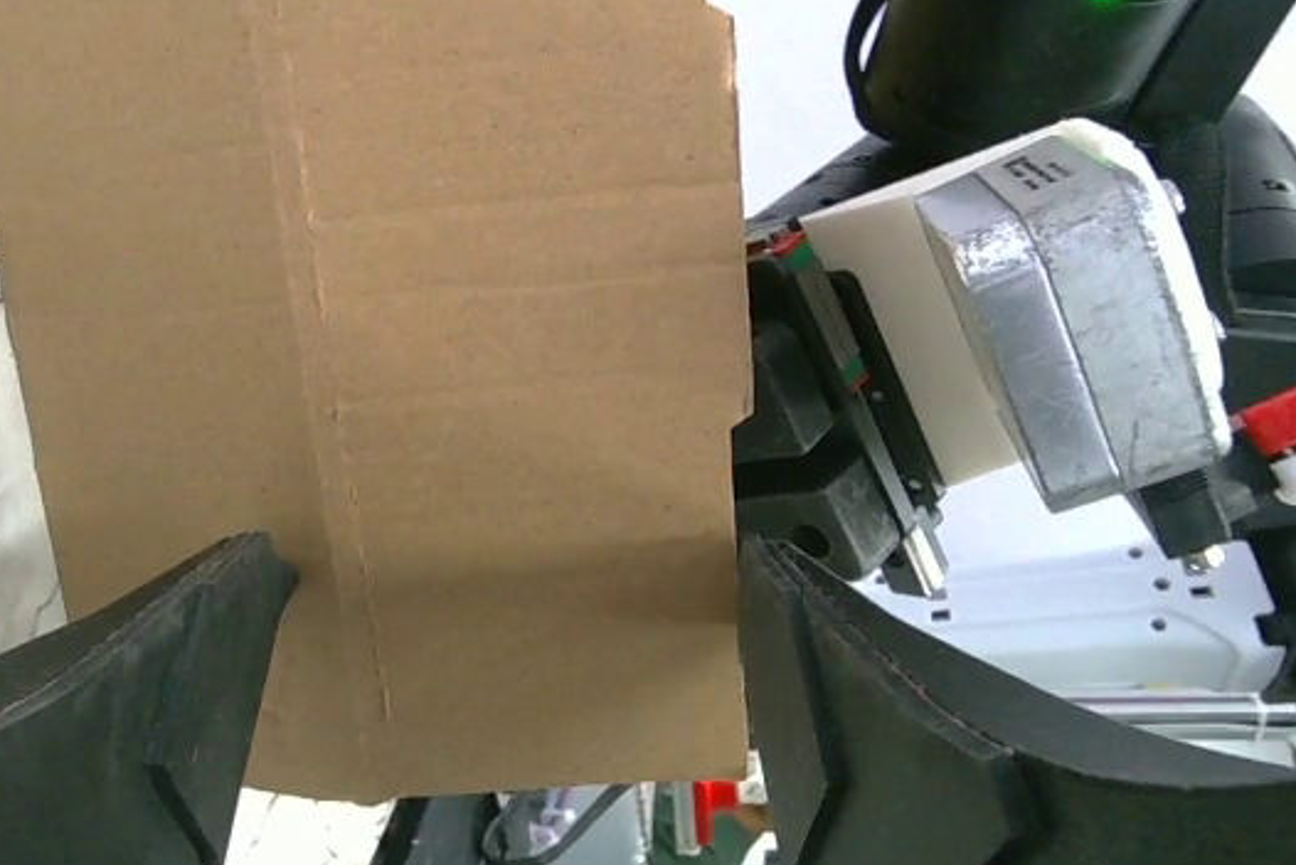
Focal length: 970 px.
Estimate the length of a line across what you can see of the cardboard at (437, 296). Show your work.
True span: about 12.1 cm
Opposite edges: (13, 327), (743, 275)
Span in the image = sqrt((743 - 13)^2 + (327 - 275)^2) = 732 px
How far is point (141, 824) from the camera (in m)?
0.10
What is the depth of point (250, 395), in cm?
15.3
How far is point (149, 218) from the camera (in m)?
0.15
